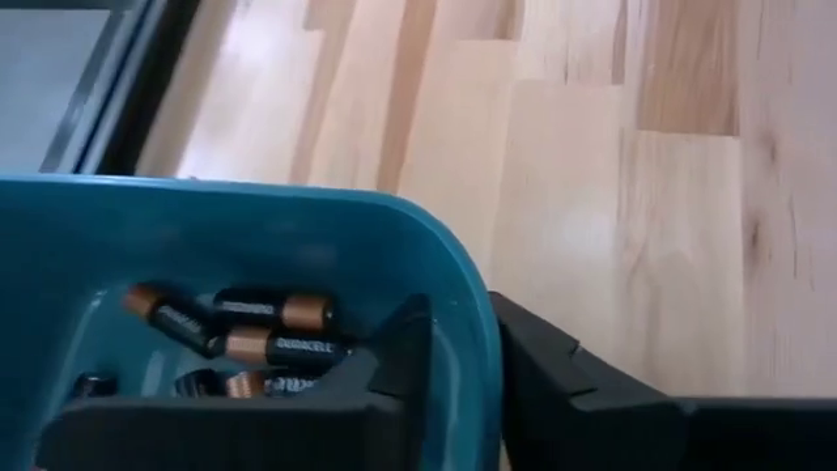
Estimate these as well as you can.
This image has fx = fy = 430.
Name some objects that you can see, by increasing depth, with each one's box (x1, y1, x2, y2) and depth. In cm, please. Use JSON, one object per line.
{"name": "black and copper battery", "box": [265, 370, 318, 398], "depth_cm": 15.0}
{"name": "black and copper battery", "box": [225, 326, 350, 370], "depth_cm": 15.2}
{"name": "black and copper battery", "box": [213, 288, 336, 332], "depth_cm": 15.6}
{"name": "black and copper battery", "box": [174, 369, 225, 398], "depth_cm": 16.1}
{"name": "black and copper battery", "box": [124, 284, 224, 358], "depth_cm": 16.3}
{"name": "black and copper battery", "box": [69, 373, 118, 399], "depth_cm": 16.8}

